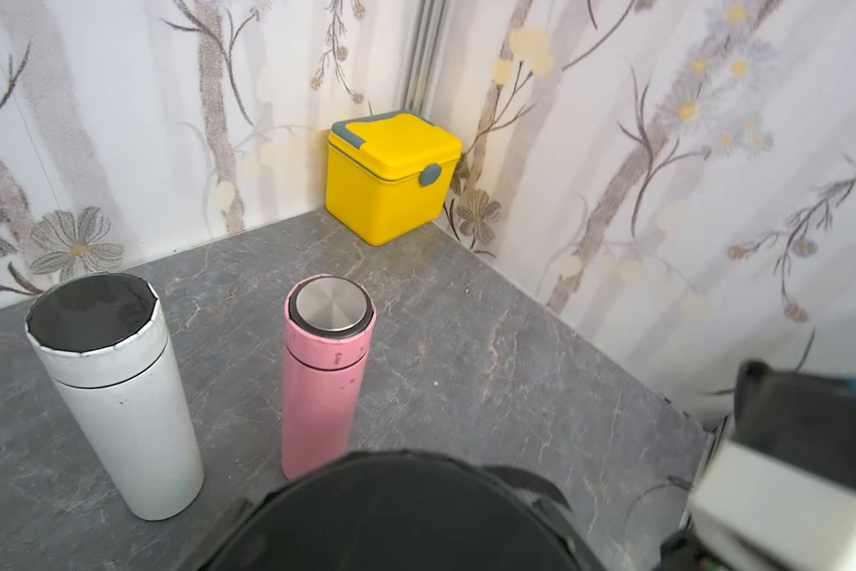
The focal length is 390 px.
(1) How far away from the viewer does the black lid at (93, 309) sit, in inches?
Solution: 8.8
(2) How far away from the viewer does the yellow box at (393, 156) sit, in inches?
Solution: 24.4
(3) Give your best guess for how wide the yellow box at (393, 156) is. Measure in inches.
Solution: 9.2
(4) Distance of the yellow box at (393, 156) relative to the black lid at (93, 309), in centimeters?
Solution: 48.4
